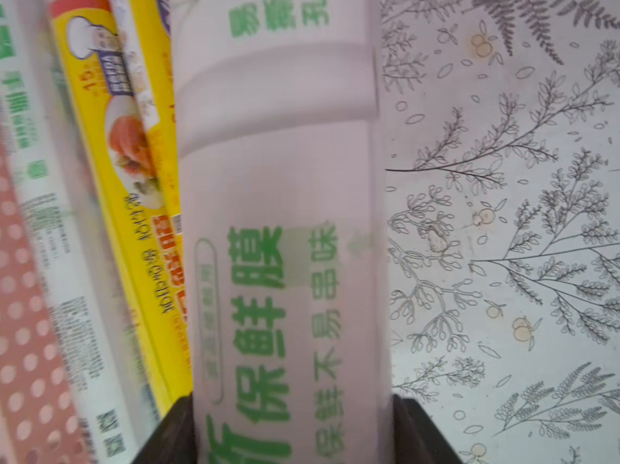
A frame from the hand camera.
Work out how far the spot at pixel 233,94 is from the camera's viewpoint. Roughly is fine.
75 millimetres
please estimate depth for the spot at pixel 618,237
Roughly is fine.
223 millimetres
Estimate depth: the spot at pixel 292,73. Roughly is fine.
74 millimetres
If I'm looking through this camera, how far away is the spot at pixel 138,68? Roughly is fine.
204 millimetres
